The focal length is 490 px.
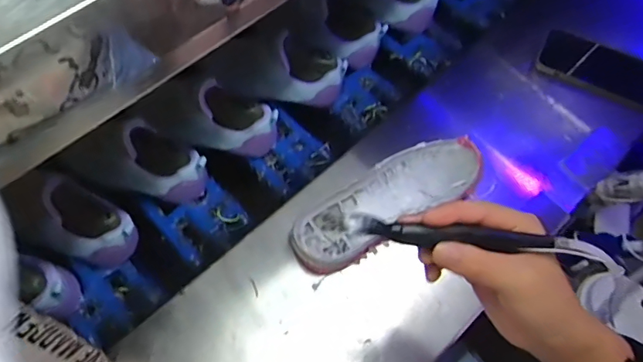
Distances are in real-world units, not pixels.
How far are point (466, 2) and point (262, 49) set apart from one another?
0.357 metres

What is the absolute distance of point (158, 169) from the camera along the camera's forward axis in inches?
22.93

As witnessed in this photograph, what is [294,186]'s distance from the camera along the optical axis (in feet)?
2.128

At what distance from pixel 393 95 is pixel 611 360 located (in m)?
0.466

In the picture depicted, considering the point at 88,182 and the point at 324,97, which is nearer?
the point at 88,182

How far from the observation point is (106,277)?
582 mm

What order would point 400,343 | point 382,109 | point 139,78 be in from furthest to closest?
point 139,78
point 382,109
point 400,343

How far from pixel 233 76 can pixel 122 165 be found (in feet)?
0.596

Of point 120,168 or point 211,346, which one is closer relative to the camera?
point 211,346

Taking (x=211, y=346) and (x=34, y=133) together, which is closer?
(x=211, y=346)

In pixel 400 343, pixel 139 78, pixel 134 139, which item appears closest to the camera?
pixel 400 343

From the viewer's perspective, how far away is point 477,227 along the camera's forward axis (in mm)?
312

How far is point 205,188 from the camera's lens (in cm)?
64.0

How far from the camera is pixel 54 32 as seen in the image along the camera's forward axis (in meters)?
0.639

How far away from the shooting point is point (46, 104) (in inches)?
26.98

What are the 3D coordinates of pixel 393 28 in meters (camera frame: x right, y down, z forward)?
(0.109, -0.231, 0.742)

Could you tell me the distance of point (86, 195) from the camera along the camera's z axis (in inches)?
22.04

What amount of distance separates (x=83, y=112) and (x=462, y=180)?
542 mm

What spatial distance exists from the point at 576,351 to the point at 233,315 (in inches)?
13.29

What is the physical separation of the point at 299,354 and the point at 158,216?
0.835ft

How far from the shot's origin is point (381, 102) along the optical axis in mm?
705

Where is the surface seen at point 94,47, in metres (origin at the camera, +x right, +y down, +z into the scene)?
(-0.311, -0.183, 0.672)

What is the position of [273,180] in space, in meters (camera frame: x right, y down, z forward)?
(-0.063, -0.001, 0.651)
